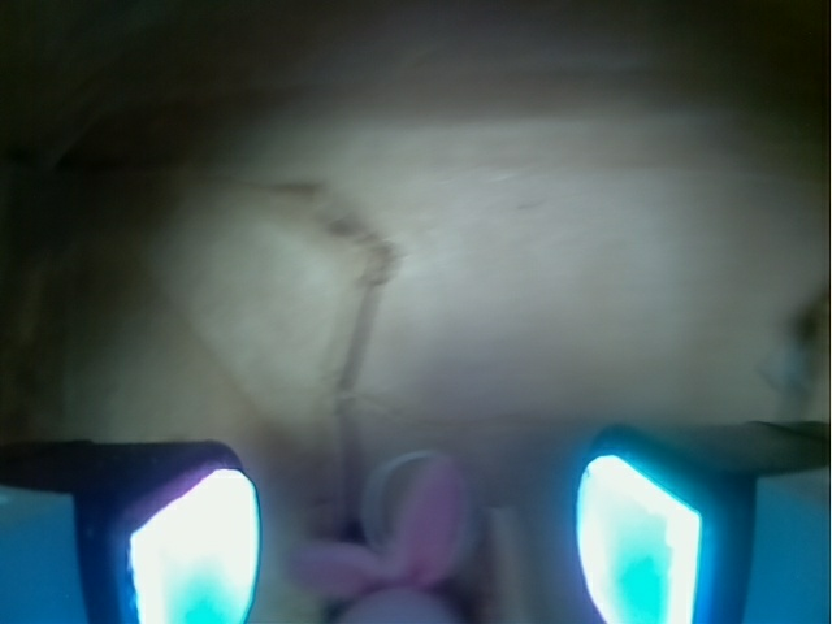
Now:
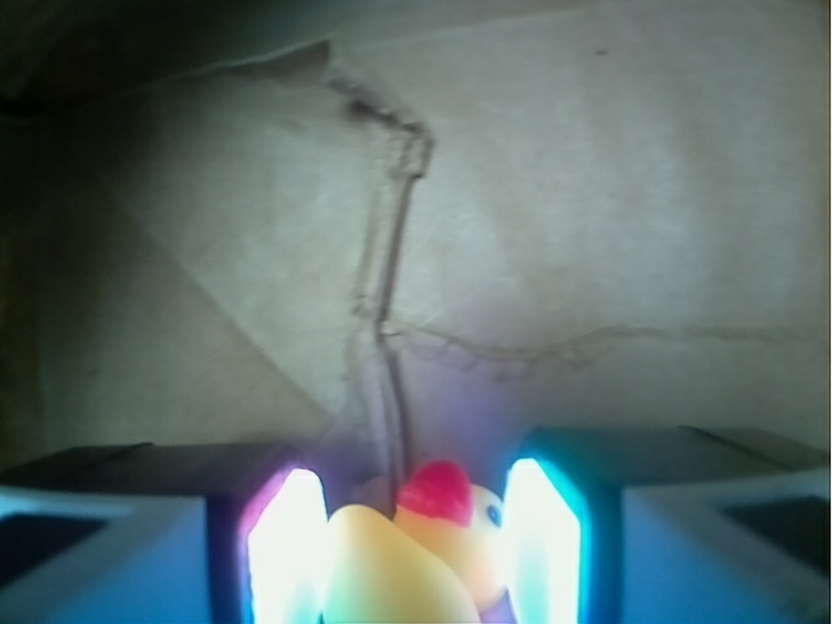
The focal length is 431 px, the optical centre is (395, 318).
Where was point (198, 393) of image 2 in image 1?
[196, 421]
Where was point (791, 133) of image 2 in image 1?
[670, 289]
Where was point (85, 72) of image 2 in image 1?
[112, 143]
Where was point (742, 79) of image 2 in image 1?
[640, 242]
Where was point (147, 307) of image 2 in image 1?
[159, 349]
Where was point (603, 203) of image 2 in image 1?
[514, 325]
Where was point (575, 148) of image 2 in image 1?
[499, 281]
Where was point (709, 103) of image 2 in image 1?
[608, 259]
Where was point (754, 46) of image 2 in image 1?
[658, 213]
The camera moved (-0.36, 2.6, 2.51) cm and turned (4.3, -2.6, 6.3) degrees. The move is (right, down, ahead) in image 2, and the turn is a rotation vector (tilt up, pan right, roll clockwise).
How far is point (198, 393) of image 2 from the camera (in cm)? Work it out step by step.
In image 1: (196, 421)
Lens distortion: small
Without the rotation = (196, 421) rotated by (-4.3, 2.6, -6.3) degrees = (229, 474)
Disparity in y = 474 - 393 = 81 px
Pixels from centre = 474 - 318 = 156 px
Depth = (focal length · move down - pixels from centre · move ahead) / disparity = (431 · 2.6 - 156 · 2.51) / 81 = (1120.6 - 391.56) / 81 = 729.04 / 81 = 9.0 cm
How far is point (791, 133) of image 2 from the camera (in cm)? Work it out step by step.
In image 1: (670, 289)
Lens distortion: too large to triangulate
Depth by eye ≈ 6.7 cm
